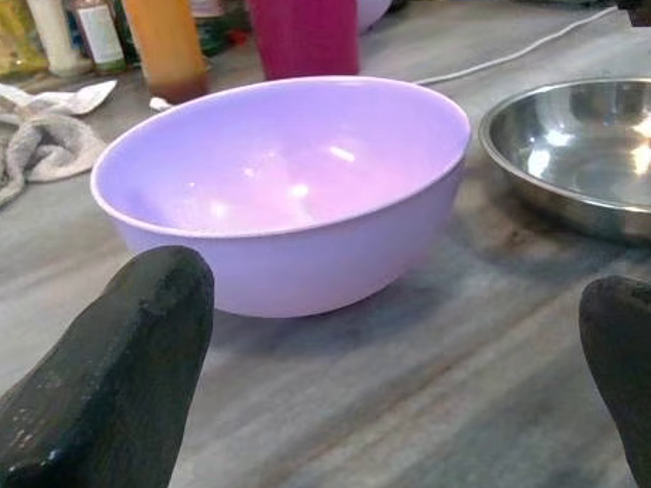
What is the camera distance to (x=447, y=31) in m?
0.572

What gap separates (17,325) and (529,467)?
20.7 cm

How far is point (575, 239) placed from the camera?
24.6 centimetres

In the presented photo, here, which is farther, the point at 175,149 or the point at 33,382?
the point at 175,149

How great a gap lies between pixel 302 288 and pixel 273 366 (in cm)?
3.8

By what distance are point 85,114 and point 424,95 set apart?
1.082ft

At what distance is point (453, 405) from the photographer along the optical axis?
0.588 ft

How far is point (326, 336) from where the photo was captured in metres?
0.214

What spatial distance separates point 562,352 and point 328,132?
14.8 cm

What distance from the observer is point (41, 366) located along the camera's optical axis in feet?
0.209

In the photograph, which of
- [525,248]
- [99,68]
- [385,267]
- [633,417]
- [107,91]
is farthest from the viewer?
[99,68]

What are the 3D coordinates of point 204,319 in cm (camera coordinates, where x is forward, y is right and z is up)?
(9.8, -2.0, -1.3)

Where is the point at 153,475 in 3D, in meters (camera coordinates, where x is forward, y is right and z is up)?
(0.076, -0.022, -0.030)

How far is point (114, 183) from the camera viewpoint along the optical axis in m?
0.220

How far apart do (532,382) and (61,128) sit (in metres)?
0.338

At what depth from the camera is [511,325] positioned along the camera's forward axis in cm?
20.6

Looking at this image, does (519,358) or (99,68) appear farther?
(99,68)

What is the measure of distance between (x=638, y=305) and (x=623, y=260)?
167 millimetres

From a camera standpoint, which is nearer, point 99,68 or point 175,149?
point 175,149

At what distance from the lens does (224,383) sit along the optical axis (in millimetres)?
200

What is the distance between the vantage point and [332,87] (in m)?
0.275

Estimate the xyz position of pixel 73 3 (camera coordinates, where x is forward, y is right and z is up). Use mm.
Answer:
(542, -233, 223)

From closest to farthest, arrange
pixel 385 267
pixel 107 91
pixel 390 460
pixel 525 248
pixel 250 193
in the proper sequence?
pixel 390 460 < pixel 385 267 < pixel 525 248 < pixel 250 193 < pixel 107 91
